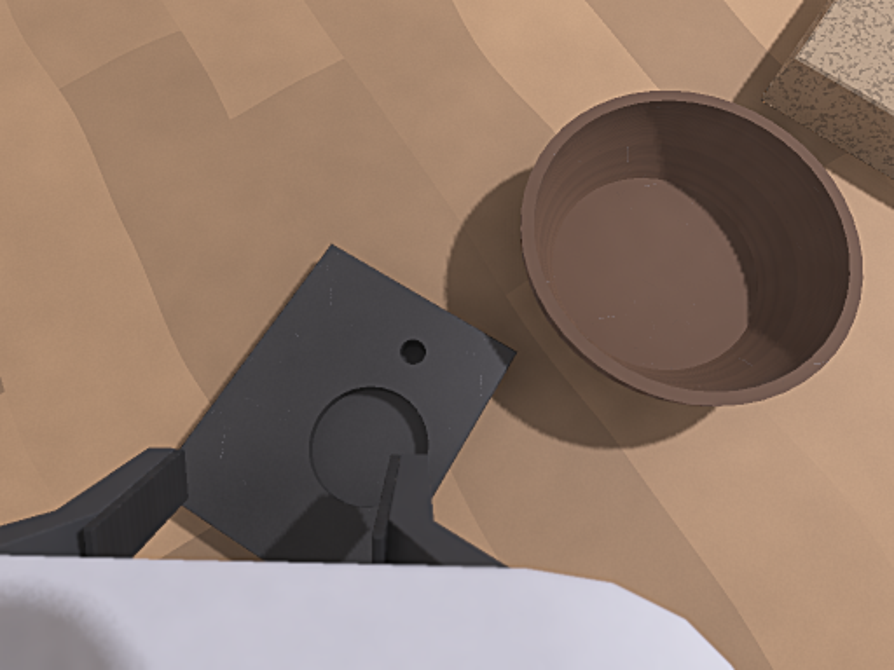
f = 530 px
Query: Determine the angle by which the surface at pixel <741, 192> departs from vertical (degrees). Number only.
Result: 32
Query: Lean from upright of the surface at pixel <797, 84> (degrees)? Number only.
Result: 0
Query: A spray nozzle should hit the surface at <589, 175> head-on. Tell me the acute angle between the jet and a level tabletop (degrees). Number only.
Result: 33
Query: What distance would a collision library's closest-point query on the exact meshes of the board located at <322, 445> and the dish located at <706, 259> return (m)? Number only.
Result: 0.012
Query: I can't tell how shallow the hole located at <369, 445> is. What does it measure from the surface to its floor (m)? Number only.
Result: 0.005
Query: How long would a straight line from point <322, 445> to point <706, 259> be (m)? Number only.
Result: 0.134
